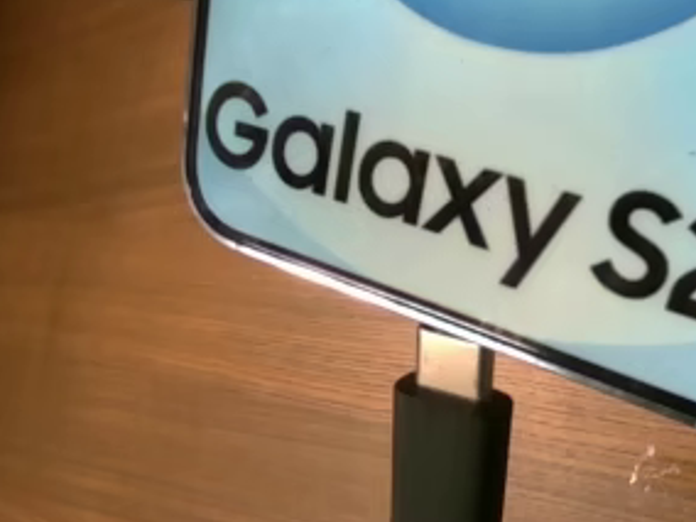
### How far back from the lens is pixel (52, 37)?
Maybe 758 millimetres.

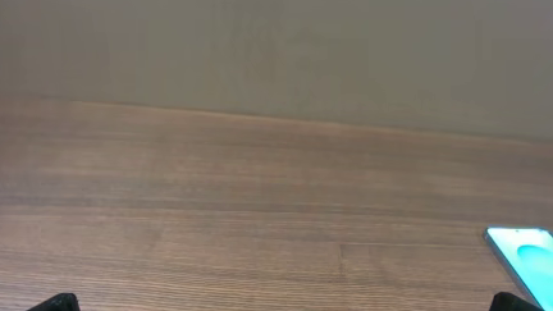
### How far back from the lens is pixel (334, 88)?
Maybe 623 millimetres.

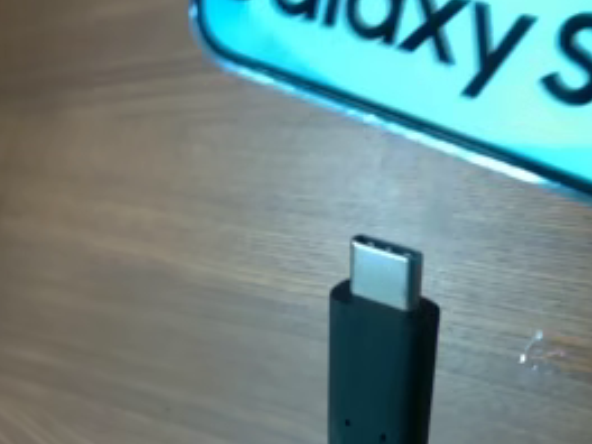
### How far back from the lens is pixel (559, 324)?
Maybe 314 millimetres.

